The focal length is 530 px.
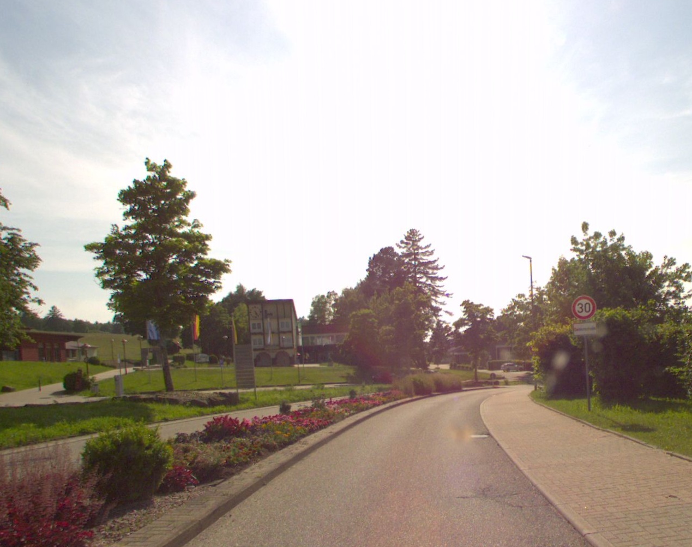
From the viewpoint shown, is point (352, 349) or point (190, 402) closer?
point (190, 402)

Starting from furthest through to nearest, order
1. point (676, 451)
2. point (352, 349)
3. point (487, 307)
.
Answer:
point (352, 349)
point (487, 307)
point (676, 451)

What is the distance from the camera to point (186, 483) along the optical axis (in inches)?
266

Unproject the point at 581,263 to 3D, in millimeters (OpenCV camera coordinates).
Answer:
(12203, -632, 26076)

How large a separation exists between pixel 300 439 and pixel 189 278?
56.7ft

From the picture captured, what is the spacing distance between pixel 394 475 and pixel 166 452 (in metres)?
2.94

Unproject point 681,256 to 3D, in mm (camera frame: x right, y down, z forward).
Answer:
(16316, -1059, 23619)

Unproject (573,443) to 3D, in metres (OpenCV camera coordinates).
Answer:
(4.10, 2.97, 8.68)

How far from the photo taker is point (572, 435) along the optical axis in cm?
957

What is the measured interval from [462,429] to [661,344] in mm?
8729

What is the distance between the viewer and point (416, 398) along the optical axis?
26.0 metres

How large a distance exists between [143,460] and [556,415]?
10.7 metres

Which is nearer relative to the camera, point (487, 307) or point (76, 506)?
point (76, 506)

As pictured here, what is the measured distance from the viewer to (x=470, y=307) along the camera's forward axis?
5864 cm

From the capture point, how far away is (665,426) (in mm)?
9056

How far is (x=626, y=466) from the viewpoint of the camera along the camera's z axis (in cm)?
629

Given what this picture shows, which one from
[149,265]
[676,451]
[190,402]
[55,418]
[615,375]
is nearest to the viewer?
[676,451]

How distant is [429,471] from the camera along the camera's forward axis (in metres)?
7.31

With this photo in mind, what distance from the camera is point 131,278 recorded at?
80.8 feet

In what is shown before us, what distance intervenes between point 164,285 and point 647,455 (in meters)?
19.5

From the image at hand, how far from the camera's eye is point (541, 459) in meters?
7.52

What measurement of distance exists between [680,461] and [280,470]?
5.67 metres

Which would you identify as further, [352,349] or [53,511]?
[352,349]
